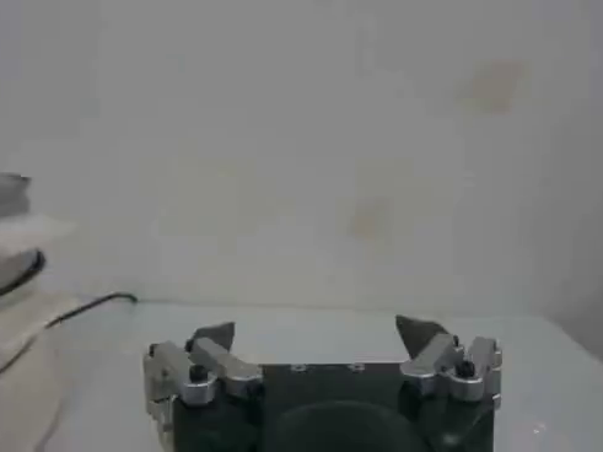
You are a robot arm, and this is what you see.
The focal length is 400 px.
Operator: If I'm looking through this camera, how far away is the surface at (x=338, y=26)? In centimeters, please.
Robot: It's roughly 51.9 centimeters from the lens.
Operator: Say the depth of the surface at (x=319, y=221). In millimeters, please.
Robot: Maybe 579 millimeters.
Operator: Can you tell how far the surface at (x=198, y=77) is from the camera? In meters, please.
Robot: 0.550 meters.
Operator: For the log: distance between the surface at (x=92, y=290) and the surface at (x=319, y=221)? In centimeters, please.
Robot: Somewhere around 38.2 centimeters.
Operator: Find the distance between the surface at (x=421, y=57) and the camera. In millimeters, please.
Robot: Looks like 518 millimeters.
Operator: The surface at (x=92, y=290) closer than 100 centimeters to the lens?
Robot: Yes.
